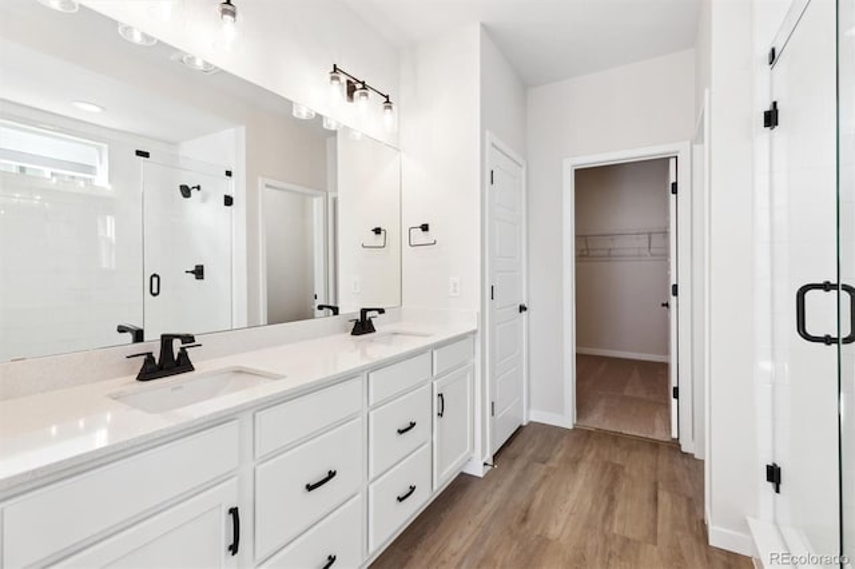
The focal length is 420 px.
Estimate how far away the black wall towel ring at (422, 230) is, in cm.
266.6
